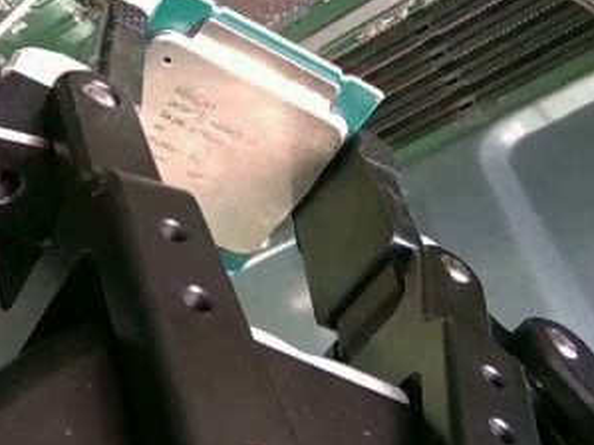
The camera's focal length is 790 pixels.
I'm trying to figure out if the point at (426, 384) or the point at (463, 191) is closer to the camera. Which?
The point at (426, 384) is nearer the lens.
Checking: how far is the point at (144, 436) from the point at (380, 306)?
Roughly 6.5 centimetres in a straight line.
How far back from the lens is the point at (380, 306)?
About 13.1 centimetres.
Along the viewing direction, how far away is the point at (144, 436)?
Roughly 7.1 centimetres.
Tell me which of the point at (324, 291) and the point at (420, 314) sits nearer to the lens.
It looks like the point at (420, 314) is nearer.
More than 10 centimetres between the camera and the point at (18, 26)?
Yes.
